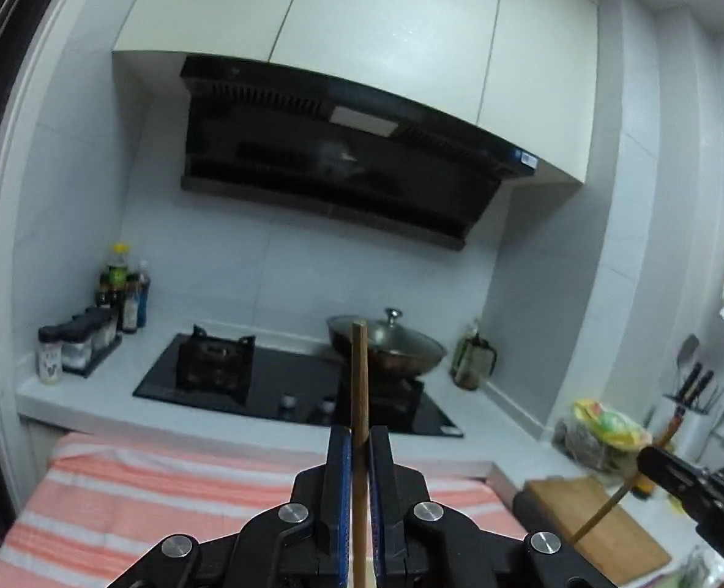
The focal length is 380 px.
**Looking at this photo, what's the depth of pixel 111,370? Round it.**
Roughly 70 centimetres.

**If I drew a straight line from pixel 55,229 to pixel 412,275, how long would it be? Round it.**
approx 104 centimetres

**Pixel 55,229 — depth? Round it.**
Roughly 60 centimetres.

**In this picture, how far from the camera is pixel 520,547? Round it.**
Roughly 6 centimetres.

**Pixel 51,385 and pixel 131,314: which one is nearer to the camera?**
Pixel 51,385 is the nearer one.

